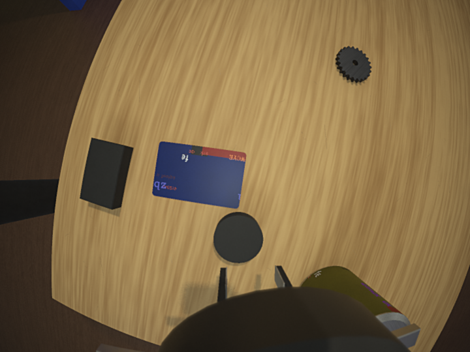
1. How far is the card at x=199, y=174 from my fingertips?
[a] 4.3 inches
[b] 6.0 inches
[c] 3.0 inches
a
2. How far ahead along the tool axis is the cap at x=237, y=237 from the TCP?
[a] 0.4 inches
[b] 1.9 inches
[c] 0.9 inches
b
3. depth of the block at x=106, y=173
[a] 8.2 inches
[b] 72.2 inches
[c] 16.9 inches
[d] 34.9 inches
a
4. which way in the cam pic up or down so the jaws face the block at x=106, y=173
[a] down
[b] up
b
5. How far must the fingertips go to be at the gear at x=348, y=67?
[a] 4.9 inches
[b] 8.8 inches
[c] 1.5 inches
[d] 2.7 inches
b
